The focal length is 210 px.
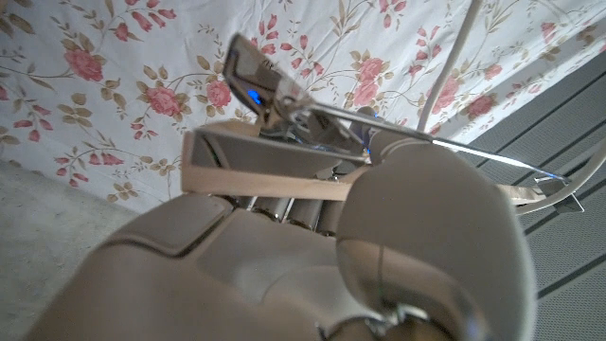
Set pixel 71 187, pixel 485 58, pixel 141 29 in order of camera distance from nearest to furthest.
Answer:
pixel 141 29
pixel 485 58
pixel 71 187

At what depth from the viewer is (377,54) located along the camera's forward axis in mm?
425

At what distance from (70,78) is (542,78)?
0.96 metres

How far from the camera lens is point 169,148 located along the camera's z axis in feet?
1.61

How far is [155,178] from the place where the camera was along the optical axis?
1.743ft

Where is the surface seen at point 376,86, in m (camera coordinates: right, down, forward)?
(0.152, -0.185, 0.462)

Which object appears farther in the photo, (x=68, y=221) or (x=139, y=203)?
(x=139, y=203)

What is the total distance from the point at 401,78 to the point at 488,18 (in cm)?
17.4

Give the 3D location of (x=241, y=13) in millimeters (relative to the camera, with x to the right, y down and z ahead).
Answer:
(-113, -264, 367)

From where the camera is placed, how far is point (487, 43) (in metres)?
0.43

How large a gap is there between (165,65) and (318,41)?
0.962 ft

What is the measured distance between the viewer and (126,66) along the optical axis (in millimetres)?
390

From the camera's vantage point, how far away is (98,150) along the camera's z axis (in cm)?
46.9

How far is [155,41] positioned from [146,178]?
30.4cm

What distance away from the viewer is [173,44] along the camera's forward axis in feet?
1.25

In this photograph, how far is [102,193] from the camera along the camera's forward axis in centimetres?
53.9

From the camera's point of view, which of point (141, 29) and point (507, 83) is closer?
point (141, 29)
